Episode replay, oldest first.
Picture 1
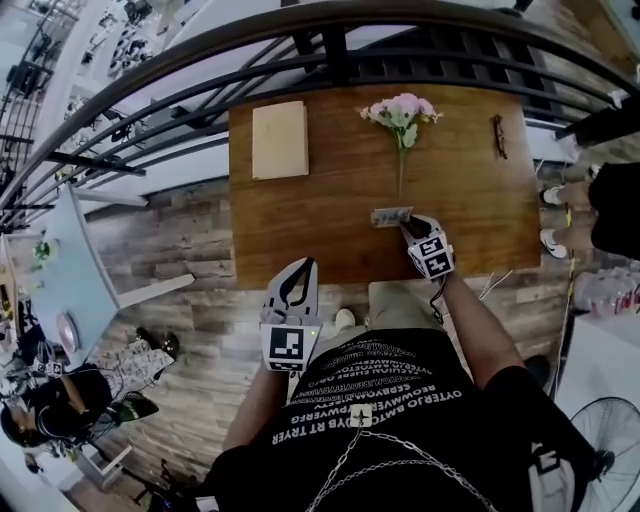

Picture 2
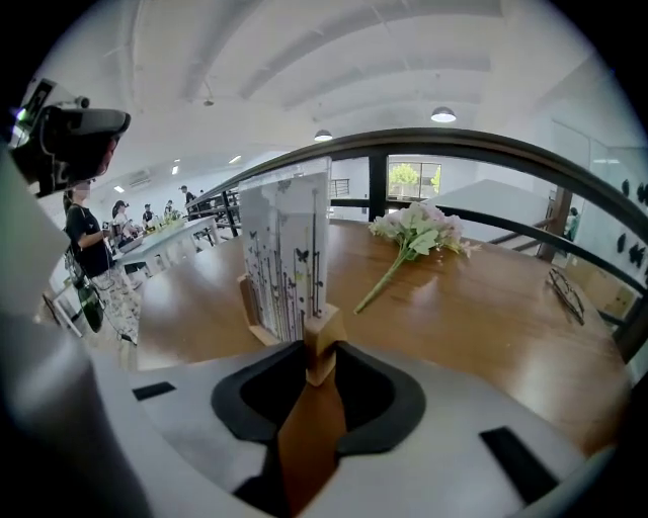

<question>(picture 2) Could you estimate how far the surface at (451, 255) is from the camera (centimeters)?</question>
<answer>Around 23.9 cm.</answer>
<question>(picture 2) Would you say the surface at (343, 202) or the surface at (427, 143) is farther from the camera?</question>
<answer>The surface at (343, 202).</answer>
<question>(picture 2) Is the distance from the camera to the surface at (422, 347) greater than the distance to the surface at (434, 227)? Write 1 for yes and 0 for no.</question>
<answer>0</answer>
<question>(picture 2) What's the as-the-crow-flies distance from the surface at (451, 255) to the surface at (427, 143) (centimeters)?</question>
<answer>~32.0 cm</answer>
